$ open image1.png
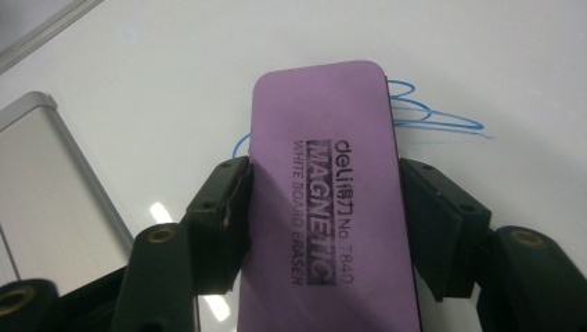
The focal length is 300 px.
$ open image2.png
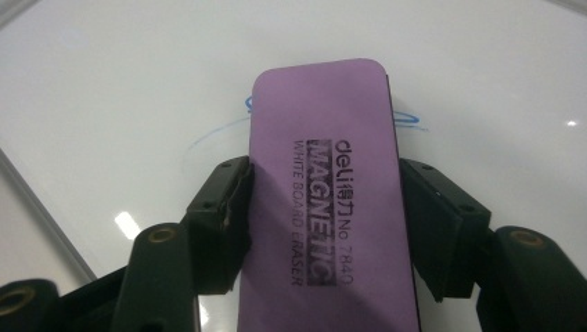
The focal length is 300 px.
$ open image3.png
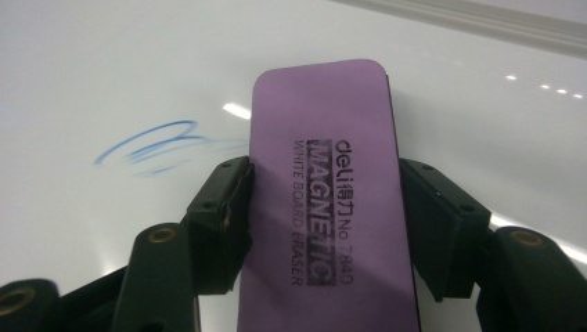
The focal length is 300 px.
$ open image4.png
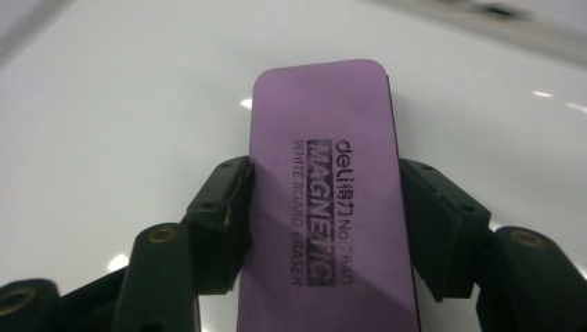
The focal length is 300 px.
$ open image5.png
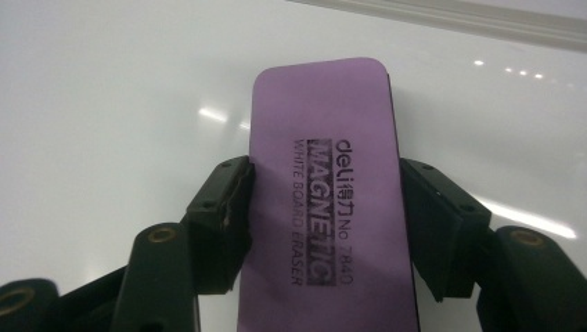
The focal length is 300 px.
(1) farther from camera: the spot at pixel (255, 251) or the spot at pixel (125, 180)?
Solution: spot at pixel (125, 180)
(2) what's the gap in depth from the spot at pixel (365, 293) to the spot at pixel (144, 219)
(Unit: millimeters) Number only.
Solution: 56
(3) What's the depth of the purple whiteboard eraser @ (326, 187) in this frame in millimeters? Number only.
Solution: 87
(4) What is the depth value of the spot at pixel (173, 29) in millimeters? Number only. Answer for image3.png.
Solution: 173
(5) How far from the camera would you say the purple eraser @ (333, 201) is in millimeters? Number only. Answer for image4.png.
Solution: 85
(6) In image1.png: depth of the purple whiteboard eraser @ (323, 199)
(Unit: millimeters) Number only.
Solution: 87
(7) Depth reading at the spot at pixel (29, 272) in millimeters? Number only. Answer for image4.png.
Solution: 133
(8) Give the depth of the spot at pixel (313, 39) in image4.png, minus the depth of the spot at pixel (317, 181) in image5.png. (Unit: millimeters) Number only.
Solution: 67
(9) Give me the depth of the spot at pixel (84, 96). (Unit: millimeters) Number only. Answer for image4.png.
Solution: 165
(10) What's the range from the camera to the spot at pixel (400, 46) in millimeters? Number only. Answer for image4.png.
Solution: 146
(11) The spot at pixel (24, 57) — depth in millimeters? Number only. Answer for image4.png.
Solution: 184
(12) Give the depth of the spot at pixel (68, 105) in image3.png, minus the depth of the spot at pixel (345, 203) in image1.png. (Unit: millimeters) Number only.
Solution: 80
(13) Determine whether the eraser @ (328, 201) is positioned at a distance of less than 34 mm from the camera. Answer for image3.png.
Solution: Nope.
